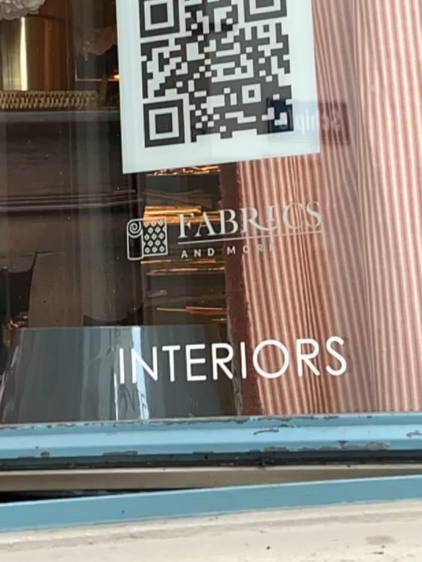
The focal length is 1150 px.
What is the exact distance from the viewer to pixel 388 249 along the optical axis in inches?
46.1

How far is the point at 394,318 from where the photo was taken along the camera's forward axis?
1.17 m

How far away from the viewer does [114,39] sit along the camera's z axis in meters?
1.18

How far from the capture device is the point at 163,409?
3.93 feet

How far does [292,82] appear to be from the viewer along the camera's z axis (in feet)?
3.56

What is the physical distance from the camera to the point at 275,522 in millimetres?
786

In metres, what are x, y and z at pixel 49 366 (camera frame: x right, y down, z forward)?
(-0.17, 0.09, 1.21)

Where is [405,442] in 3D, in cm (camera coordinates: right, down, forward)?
(17, 14, 99)

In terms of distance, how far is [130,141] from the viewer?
1157 millimetres

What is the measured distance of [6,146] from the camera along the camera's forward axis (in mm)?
1497

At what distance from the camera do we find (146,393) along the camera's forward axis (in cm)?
120
